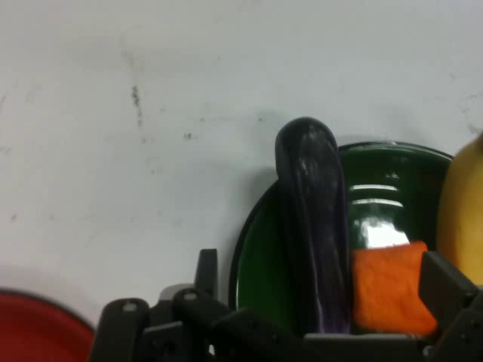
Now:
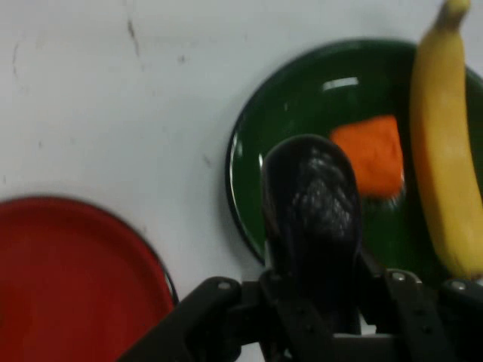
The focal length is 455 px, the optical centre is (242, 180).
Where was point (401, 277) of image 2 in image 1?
out of view
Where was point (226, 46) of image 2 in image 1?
[239, 130]
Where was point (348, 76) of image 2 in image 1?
[371, 182]
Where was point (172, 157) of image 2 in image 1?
[166, 251]
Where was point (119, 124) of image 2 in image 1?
[110, 204]
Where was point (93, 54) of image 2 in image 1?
[90, 122]
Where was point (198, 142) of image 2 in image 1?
[197, 236]
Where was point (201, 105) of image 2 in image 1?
[205, 193]
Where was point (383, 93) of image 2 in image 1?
[408, 205]
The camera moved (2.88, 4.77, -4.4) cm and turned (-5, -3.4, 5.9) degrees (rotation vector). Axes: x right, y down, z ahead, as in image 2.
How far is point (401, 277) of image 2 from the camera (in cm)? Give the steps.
In image 1: out of view, so can't triangulate
Depth by eye ≈ 13.5 cm
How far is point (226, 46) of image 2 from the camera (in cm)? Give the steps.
In image 1: (239, 130)
Lens distortion: small
With the camera's turn undone = (239, 130) rotated by (5, 3.4, -5.9) degrees = (259, 88)
Shift in y = 88 − 46 = 42 px
Pixels from centre = 88 − 180 = -92 px
Depth = (focal length × move down − pixels from centre × move ahead) ÷ shift = (455 × 4.77 − (-92) × (-4.4)) ÷ 42 = (2170.35 − 404.8) ÷ 42 = 1765.55 ÷ 42 = 42.0 cm
